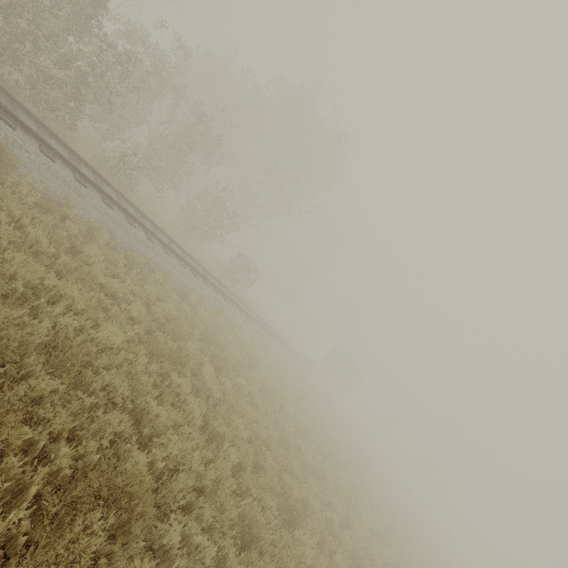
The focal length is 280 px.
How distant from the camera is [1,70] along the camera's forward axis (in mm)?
10414

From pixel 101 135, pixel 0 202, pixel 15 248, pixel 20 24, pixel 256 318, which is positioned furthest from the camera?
pixel 256 318

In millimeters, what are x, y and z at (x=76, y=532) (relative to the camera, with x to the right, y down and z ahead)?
(-1917, 2294, 2627)

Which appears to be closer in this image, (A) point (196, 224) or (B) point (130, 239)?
(B) point (130, 239)

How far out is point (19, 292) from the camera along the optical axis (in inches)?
179

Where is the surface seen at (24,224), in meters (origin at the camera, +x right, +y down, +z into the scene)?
(-5.27, -1.20, 5.77)

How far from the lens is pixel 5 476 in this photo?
2.86 metres

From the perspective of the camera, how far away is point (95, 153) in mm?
13094

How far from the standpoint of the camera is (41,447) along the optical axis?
3.27 meters

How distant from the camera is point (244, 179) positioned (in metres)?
22.2

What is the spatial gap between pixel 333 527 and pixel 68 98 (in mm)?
17131

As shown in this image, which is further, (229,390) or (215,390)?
(229,390)

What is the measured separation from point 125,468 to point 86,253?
4789mm

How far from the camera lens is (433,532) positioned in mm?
29906

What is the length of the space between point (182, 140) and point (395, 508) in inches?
1049

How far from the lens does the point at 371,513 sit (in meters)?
13.3

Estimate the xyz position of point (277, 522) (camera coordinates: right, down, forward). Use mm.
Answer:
(-151, 5405, 6441)

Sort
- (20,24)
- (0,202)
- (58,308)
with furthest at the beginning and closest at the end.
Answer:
(20,24) > (0,202) > (58,308)

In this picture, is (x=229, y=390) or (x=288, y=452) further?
(x=288, y=452)

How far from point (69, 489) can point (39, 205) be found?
19.4ft

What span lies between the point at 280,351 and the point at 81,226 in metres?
17.1

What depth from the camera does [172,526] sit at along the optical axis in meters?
4.25

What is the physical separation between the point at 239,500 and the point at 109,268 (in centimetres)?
652
